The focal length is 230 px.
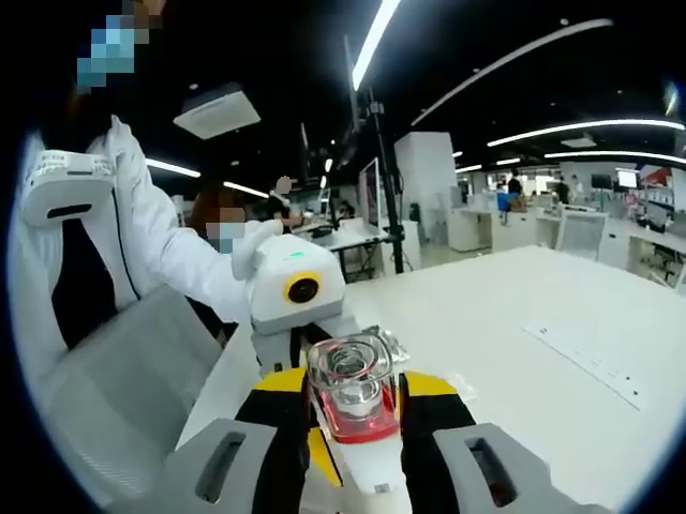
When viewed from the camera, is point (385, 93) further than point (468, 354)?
Yes

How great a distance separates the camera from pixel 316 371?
100 mm

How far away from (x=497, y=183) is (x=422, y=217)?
2367 mm

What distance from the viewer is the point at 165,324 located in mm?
307

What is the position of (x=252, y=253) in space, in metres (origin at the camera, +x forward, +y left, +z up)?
(0.154, 0.077, 0.010)

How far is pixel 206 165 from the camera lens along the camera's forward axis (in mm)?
3417

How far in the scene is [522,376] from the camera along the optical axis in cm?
22.2

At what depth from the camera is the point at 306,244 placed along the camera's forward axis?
0.160 m

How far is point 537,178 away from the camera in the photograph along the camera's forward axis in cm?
369.6

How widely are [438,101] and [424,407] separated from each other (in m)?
4.189

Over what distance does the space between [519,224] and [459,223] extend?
4.857 ft

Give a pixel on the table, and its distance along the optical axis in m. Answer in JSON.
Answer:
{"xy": [515, 343], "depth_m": 0.293}

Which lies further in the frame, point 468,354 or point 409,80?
point 409,80

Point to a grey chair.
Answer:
(118,375)

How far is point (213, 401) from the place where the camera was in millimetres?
254

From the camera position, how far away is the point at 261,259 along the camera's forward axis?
152 mm

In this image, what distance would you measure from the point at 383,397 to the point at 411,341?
0.298 m

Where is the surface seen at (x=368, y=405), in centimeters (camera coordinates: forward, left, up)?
(9.2, -0.5, -6.5)

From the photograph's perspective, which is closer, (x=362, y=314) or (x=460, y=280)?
(x=362, y=314)
